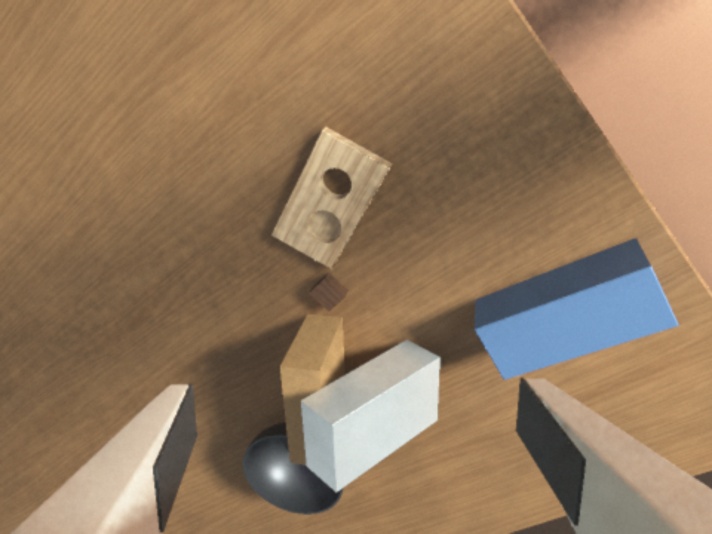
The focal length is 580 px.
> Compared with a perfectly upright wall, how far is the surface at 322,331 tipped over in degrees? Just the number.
0
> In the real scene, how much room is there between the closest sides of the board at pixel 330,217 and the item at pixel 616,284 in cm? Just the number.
11.2
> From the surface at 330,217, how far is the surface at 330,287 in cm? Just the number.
5.9
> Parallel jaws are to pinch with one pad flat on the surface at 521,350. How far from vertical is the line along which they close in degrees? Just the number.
0
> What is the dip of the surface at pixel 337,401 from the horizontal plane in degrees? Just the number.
90
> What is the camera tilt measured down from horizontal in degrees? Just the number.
61
